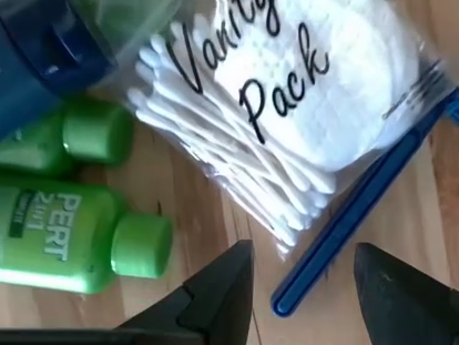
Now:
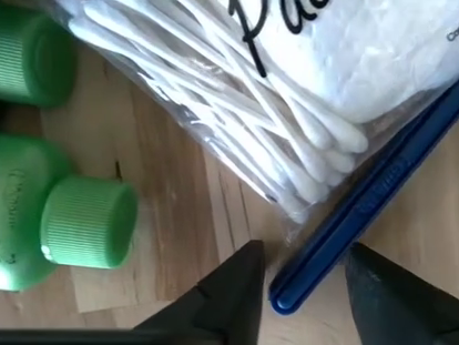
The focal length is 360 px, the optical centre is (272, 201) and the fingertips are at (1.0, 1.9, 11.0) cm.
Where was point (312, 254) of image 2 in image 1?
[302, 269]
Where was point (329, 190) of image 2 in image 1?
[311, 220]
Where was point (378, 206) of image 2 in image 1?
[350, 232]
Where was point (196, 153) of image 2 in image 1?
[216, 196]
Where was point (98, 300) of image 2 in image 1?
[140, 303]
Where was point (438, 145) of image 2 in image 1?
[390, 187]
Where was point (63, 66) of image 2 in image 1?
[126, 139]
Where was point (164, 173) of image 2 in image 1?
[192, 211]
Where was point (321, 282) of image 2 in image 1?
[310, 291]
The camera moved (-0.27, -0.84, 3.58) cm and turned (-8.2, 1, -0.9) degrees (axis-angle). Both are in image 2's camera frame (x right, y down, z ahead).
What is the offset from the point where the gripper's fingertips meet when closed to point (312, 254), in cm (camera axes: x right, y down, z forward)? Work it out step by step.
In image 1: (302, 269)
Lens distortion: small
With the camera's turn undone = (302, 269) rotated by (8.2, -1, 0.9) degrees = (295, 217)
Parallax in y = 217 - 254 = -37 px
Pixels from centre = 217 - 201 = 16 px
Depth = (focal length * move down - pixels from centre * move ahead) / parallax = (360 * (-0.84) - 16 * 3.58) / (-37) = (-302.4 - 57.28) / (-37) = -359.68 / (-37) = 9.7 cm
Right of the camera = (x - centre x) * depth / focal length = (312 - 272) * 9.7 / 360 = 1.1 cm
Down from the camera = (y - centre y) * depth / focal length = (254 - 201) * 9.7 / 360 = 1.4 cm
Offset = (right, down, depth) - fingertips = (1.1, 1.4, 9.7) - (1.0, 1.9, 11.0) = (0.1, -0.5, -1.3) cm
Would the fingertips close on that exact spot? yes
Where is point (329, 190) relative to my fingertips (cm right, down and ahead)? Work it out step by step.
In image 1: (311, 220)
Lens distortion: small
With the camera's turn undone = (311, 220) rotated by (8.2, -1, 0.9) degrees = (305, 169)
Parallax in x = 305 - 329 = -24 px
Pixels from centre = 305 - 272 = 33 px
Depth = (focal length * move right - pixels from centre * move ahead) / parallax = (360 * (-0.27) - 33 * 3.58) / (-24) = (-97.2 - 118.14) / (-24) = -215.34 / (-24) = 9.0 cm
Right of the camera = (x - centre x) * depth / focal length = (329 - 272) * 9.0 / 360 = 1.4 cm
Down from the camera = (y - centre y) * depth / focal length = (190 - 201) * 9.0 / 360 = -0.3 cm
Offset = (right, down, depth) - fingertips = (1.4, -0.3, 9.0) - (1.0, 1.9, 11.0) = (0.4, -2.2, -2.0) cm
Would the fingertips close on that exact spot? no
